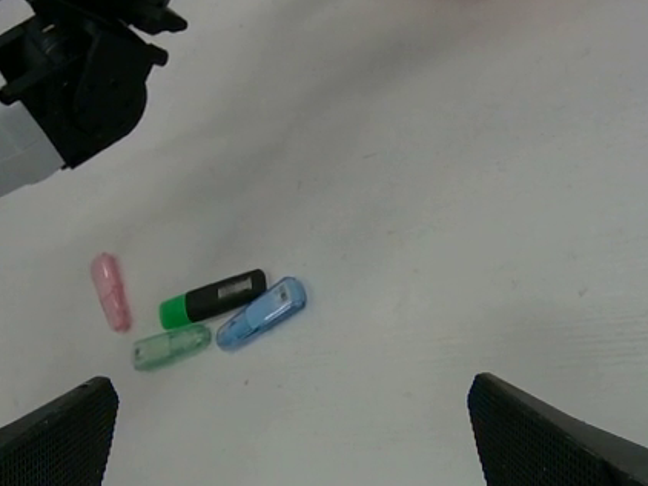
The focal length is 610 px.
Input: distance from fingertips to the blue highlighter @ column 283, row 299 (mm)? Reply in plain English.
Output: The distance from the fingertips to the blue highlighter @ column 283, row 299 is 298mm.
